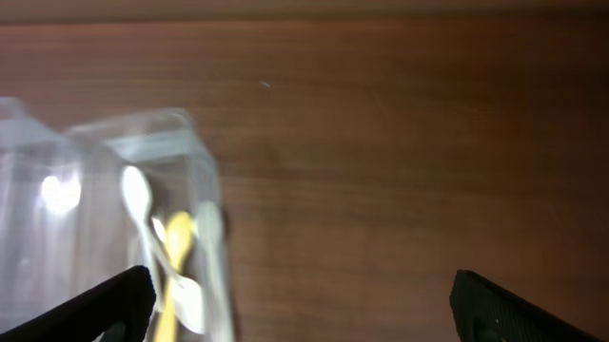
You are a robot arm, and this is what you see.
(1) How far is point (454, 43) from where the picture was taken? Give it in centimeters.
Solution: 40.8
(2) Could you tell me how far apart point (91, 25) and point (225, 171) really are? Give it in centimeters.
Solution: 31.5
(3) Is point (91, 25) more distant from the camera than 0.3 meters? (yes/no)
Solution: yes
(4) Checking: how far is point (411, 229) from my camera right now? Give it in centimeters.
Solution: 34.2
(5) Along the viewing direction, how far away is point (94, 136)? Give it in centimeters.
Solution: 39.6
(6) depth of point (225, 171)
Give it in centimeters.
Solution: 37.4
